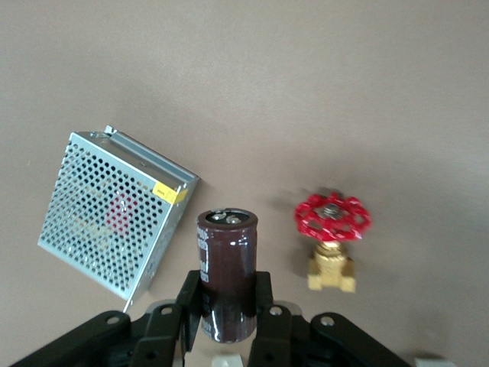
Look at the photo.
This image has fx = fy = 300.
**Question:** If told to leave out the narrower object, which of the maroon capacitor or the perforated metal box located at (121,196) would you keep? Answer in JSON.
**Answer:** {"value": "the perforated metal box"}

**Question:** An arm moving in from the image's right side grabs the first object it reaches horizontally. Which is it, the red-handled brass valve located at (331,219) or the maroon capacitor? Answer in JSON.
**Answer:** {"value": "the red-handled brass valve"}

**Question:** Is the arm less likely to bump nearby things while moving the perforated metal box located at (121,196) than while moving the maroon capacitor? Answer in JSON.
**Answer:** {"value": "no"}

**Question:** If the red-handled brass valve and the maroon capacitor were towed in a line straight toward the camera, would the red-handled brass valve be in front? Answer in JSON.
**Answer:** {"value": "no"}

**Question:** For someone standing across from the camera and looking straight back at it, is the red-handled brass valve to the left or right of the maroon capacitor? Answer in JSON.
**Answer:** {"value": "left"}

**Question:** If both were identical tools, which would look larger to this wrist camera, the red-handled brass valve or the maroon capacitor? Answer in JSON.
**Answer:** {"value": "the maroon capacitor"}

